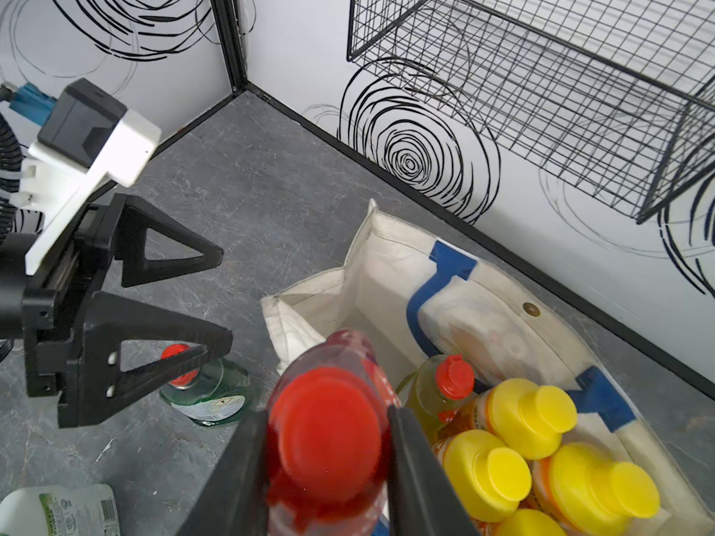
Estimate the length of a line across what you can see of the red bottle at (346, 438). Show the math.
Real size ≈ 2.7 cm
Edges: (268, 437), (390, 439)
Size in pixels = sqrt((390 - 268)^2 + (439 - 437)^2) = 122 px
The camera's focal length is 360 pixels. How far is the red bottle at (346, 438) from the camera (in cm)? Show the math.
Distance = focal length * real size / size in pixels = 360 * 2.7 / 122 = 8.0 cm
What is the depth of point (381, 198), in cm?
63.9
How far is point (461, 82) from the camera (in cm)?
50.3
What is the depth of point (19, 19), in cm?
48.9
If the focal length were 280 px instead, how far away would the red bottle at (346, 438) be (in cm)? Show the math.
Distance = focal length * real size / size in pixels = 280 * 2.7 / 122 = 6.2 cm
